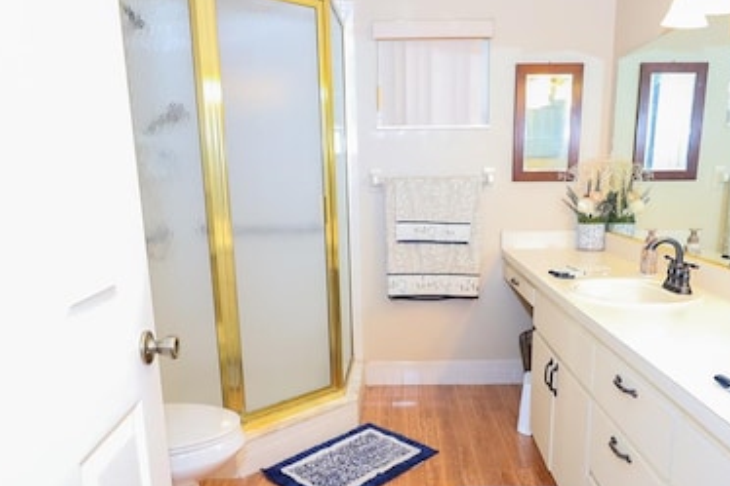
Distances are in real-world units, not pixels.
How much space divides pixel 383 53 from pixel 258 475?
2.12 meters

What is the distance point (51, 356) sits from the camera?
71 centimetres

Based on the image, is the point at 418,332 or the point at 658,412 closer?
the point at 658,412

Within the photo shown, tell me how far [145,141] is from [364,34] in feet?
4.15

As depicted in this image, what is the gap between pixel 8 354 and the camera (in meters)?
0.63

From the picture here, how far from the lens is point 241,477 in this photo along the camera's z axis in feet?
7.12

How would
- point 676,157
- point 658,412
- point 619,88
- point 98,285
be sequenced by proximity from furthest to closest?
point 619,88, point 676,157, point 658,412, point 98,285

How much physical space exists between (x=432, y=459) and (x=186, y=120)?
173 centimetres

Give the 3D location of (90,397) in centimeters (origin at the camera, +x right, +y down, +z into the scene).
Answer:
(-40, 23, 79)

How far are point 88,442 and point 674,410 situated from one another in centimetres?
108

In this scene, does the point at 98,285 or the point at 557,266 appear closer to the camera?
the point at 98,285

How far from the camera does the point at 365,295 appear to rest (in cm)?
304

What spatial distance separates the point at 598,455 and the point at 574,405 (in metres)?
0.23

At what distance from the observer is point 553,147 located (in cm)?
282

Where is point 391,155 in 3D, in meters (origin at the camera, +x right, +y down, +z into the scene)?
(0.15, -0.46, 2.89)

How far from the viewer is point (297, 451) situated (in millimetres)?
2331

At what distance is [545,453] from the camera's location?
2.01 metres

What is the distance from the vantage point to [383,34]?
110 inches

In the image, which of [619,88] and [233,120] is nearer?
[233,120]

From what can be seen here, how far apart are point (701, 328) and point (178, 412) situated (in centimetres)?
169

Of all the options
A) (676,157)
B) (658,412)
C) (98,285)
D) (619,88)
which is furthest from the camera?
(619,88)

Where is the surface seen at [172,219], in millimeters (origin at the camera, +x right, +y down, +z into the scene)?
(-763, -84, 2228)

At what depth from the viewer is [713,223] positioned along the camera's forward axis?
1843 mm
